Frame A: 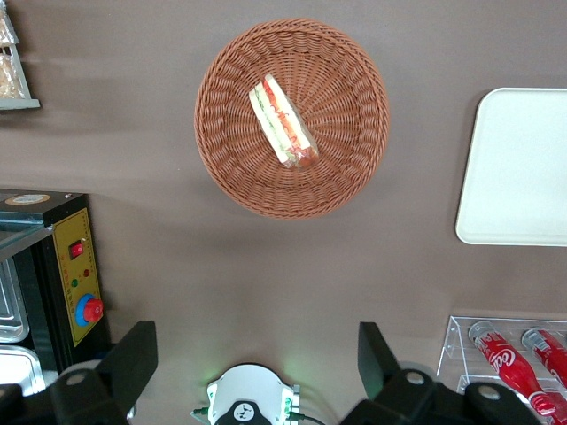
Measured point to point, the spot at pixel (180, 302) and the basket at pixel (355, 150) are 45.0 cm apart.
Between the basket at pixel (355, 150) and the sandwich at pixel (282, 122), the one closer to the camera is the sandwich.
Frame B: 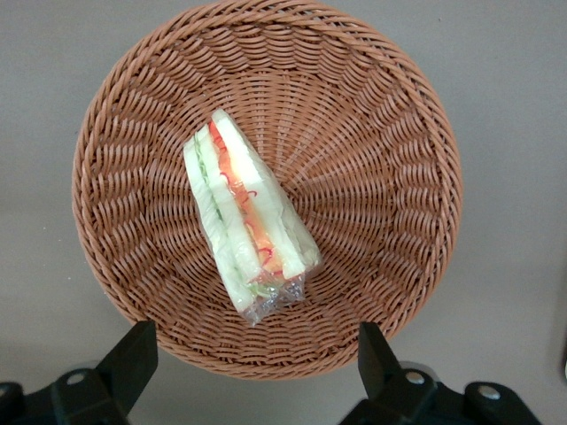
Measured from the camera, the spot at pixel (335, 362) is 28.5 cm away.
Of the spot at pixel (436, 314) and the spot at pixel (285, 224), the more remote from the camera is the spot at pixel (436, 314).
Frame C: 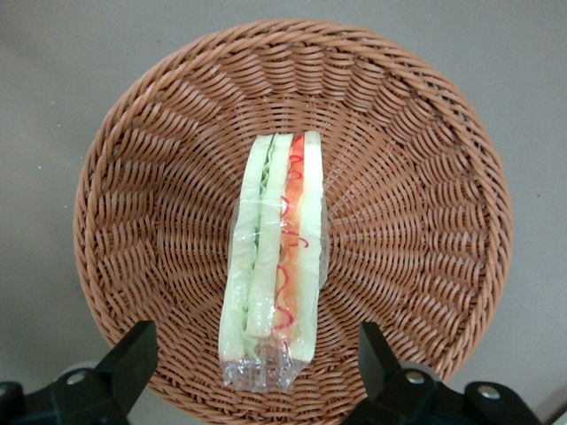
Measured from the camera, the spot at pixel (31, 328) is 30.5 cm away.
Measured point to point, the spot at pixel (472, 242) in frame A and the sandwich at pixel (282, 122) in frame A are 41.1 cm apart.
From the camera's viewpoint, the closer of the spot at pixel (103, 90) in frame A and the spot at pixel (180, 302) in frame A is the spot at pixel (103, 90) in frame A.
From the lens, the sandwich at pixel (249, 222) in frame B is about 20.8 cm away.
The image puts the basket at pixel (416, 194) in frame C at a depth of 26.0 cm.
